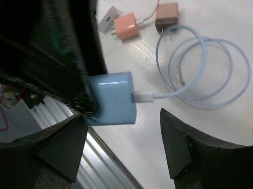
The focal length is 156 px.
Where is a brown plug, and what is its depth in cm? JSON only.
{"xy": [167, 14], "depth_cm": 28.8}
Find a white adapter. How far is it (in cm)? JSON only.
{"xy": [108, 19], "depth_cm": 34.1}
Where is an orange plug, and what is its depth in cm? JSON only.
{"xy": [126, 27], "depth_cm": 31.2}
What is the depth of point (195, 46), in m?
0.29
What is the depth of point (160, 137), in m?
0.29
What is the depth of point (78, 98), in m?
0.12
